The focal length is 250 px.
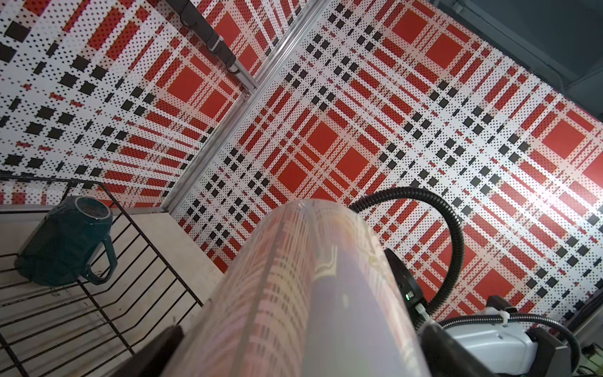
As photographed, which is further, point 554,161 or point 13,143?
point 554,161

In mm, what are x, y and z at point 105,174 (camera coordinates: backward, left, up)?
(-599, 466, 30)

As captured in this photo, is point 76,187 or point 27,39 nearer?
point 27,39

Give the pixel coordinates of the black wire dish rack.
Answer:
[35, 325]

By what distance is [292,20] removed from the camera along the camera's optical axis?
735mm

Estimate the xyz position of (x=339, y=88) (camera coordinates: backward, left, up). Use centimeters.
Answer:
(-75.0, -11.1, 27.5)

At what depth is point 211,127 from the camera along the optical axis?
2.530ft

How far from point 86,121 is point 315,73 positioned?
571 millimetres

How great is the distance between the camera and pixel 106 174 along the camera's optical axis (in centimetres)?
59.9

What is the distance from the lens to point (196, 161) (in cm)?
80.8

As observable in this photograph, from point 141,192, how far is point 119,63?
1.196 feet

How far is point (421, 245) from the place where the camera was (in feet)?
2.232

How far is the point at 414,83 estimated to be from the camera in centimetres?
70.7

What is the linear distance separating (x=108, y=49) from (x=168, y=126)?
0.225 meters

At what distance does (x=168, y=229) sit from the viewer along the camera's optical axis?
0.713 meters

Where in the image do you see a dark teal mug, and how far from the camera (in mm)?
[61, 242], 350 mm

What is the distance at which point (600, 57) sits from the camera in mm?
2197

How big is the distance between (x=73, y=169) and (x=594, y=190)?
3.925 ft

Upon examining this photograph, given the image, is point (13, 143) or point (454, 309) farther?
point (454, 309)
